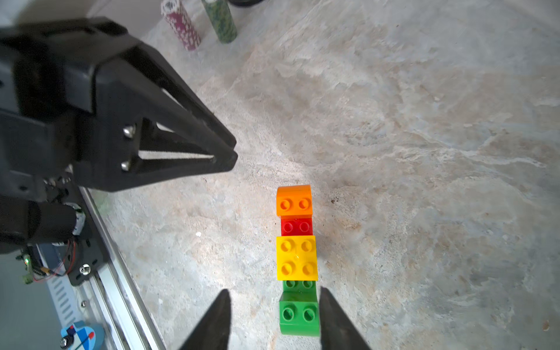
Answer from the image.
the red bar at [296, 227] along-axis offset from fingertips = 3 inches
gripper tip distance to the small green brick at [299, 314] = 3 inches
